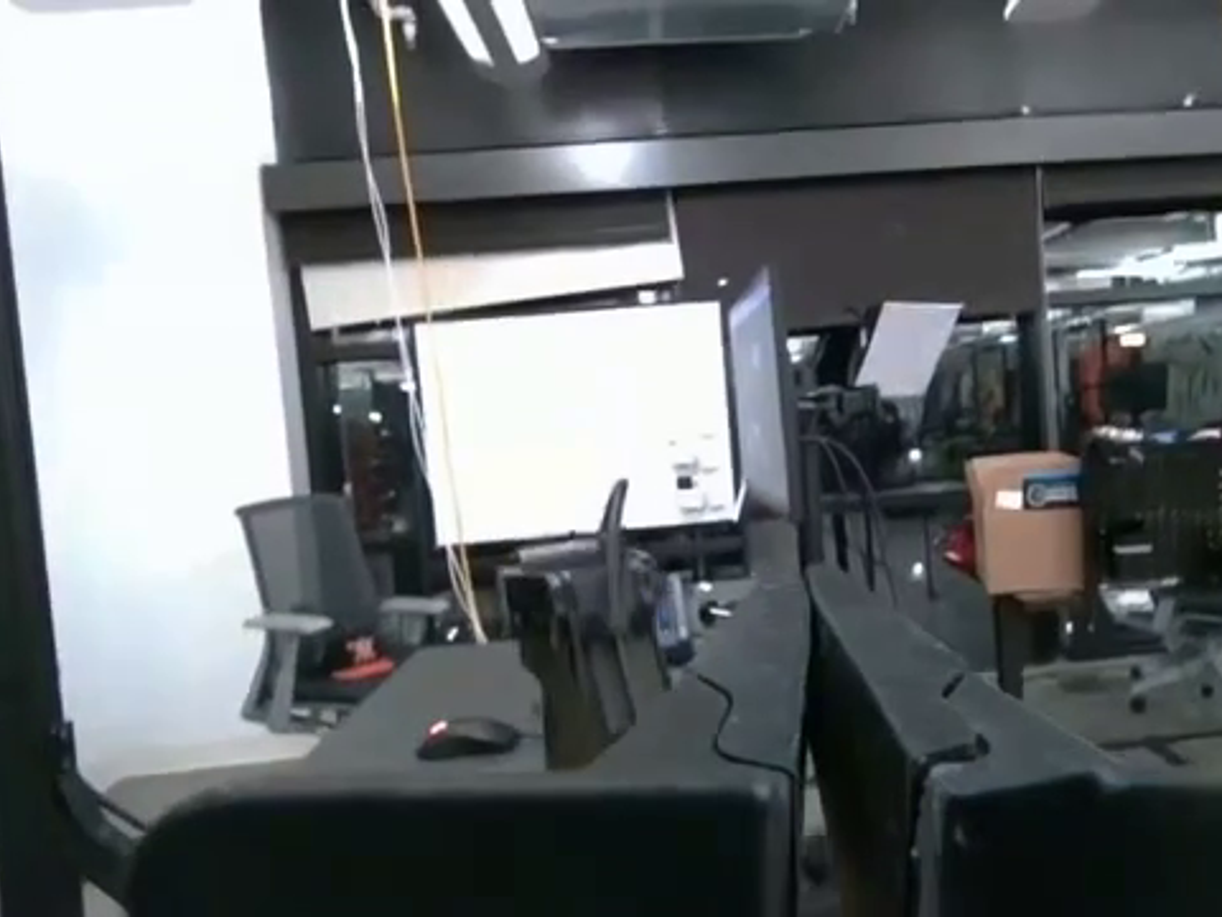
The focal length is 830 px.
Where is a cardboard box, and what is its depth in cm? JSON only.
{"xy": [1027, 485], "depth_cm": 225.2}
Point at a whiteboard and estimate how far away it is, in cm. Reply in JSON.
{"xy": [574, 398], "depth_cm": 320.8}
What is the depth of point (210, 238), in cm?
317.9
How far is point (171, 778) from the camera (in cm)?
298.8
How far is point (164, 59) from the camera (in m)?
3.125
